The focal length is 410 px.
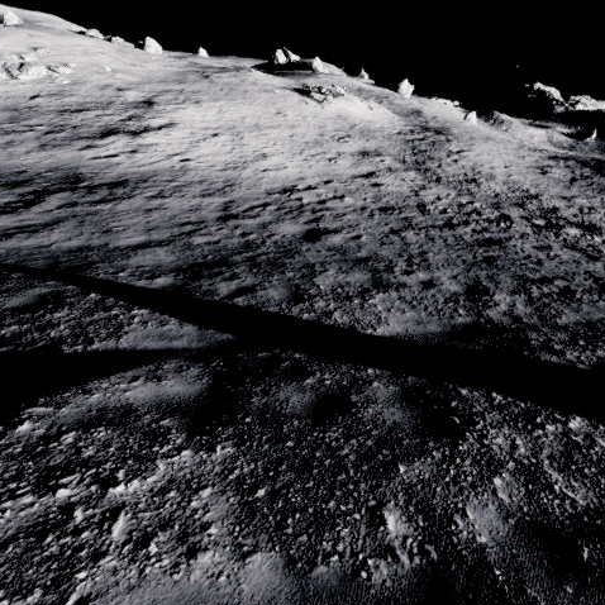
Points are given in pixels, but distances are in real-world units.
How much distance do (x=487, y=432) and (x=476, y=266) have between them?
8.13 meters

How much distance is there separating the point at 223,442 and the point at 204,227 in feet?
33.7

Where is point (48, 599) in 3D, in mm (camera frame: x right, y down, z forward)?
(-1124, 1316, 1693)

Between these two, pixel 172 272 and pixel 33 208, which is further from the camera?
pixel 33 208

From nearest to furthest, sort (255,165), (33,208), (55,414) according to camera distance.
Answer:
1. (55,414)
2. (33,208)
3. (255,165)

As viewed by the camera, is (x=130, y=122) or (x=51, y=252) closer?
(x=51, y=252)

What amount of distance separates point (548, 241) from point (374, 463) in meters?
15.6

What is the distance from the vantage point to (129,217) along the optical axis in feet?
42.3

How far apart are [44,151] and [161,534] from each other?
855 inches

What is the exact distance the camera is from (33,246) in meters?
10.0

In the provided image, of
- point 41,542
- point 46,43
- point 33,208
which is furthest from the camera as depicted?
point 46,43

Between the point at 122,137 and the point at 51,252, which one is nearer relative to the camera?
the point at 51,252

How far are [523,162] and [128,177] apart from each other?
29398 millimetres

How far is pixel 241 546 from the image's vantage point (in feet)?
7.13

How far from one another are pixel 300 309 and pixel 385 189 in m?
15.3

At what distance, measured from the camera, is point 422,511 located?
2577 millimetres

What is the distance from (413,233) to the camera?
14020 millimetres

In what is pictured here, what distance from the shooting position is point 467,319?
7340 mm

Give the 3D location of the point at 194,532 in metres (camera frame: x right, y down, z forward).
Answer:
(-0.62, 1.32, 2.21)

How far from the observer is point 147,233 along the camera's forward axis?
11.6 metres

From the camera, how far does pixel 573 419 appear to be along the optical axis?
4072 mm

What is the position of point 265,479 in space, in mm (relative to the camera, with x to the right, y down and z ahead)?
(-267, 1269, 2804)

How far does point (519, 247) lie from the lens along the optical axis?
540 inches
